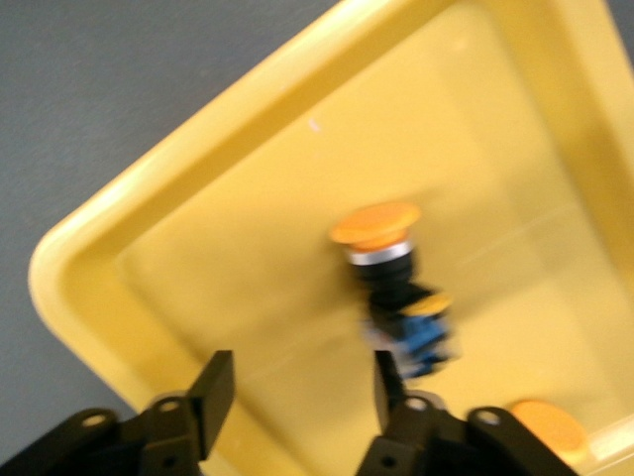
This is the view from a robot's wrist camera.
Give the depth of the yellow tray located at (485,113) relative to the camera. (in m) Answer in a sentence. In this image, the depth of the yellow tray located at (485,113) is roughly 0.177 meters.
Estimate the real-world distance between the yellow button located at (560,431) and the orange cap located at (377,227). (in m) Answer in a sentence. The yellow button located at (560,431) and the orange cap located at (377,227) are 0.159 meters apart.
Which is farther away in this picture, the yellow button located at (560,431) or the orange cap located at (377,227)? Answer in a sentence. When the yellow button located at (560,431) and the orange cap located at (377,227) are compared by camera distance, the farther is the yellow button.
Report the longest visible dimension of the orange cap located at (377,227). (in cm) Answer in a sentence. The maximum extent of the orange cap located at (377,227) is roughly 4.2 centimeters.
